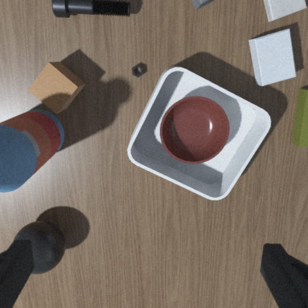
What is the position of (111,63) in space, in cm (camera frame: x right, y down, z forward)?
(-4.9, -10.6, 35.3)

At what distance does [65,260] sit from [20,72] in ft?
0.875

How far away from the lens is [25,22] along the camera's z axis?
34.0 centimetres

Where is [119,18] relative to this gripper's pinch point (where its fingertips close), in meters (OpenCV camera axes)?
(-0.036, -0.187, 0.234)

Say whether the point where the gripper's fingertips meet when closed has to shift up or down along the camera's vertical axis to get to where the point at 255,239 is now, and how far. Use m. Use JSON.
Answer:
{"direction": "down", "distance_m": 0.083}

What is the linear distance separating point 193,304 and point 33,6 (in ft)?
1.498

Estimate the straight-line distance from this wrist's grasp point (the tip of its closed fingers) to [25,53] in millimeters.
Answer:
325

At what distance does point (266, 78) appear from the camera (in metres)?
0.335

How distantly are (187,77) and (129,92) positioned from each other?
71mm

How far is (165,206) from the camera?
409 millimetres

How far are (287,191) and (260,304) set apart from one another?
188 millimetres

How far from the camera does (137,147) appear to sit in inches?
15.01

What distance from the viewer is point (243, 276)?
1.453 feet

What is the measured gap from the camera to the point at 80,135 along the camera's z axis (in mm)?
380

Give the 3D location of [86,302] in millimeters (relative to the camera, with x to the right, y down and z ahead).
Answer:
(-103, 227, 459)

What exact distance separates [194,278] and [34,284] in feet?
0.783

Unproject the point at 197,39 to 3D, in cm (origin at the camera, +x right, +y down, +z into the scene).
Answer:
(4.9, -13.0, 34.5)

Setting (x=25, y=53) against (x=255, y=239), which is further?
(x=255, y=239)

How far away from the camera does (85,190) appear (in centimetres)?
40.2

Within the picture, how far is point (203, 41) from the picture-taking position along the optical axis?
1.135 ft

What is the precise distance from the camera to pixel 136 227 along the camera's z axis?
0.419 metres

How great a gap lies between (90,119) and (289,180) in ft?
0.876
